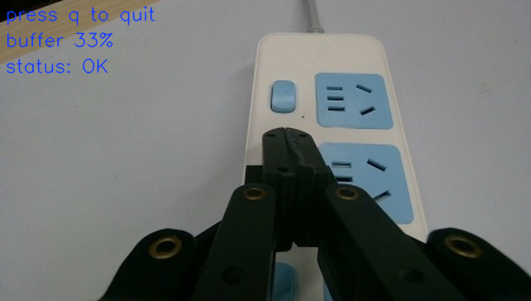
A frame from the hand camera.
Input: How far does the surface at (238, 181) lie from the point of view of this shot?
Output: 5.6 inches
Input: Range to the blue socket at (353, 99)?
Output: 5.1 inches
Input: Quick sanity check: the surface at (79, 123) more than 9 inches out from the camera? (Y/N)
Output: N
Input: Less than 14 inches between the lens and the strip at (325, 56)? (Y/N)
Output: Y
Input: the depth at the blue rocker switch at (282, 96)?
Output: 5.1 inches
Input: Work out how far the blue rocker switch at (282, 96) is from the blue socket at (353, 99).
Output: 1.4 inches
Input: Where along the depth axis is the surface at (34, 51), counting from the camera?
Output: 7.9 inches
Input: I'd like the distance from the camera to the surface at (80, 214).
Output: 5.3 inches
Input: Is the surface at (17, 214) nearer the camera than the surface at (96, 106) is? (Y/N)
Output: Y
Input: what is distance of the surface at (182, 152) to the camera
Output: 6.0 inches
